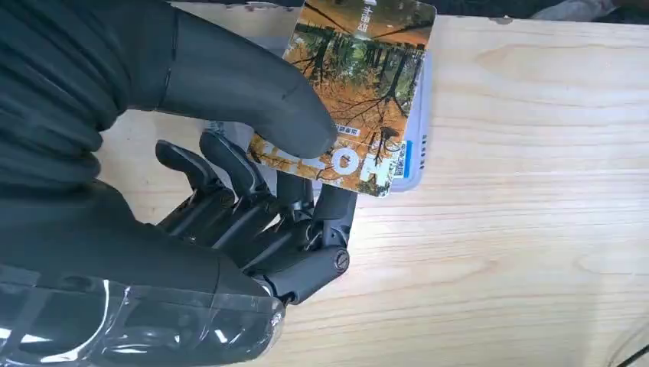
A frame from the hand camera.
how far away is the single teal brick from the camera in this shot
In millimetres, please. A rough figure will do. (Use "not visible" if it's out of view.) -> not visible
Could you estimate how far the card is from the camera in millimetres? A rough figure will do. (Use "not visible" if it's out of view.) -> 127 millimetres
